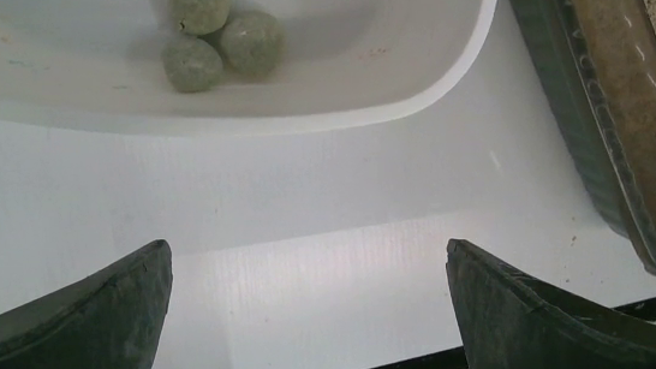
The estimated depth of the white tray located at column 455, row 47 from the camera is 0.226 meters.
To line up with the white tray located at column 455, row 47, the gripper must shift right.
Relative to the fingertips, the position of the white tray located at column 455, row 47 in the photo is higher.
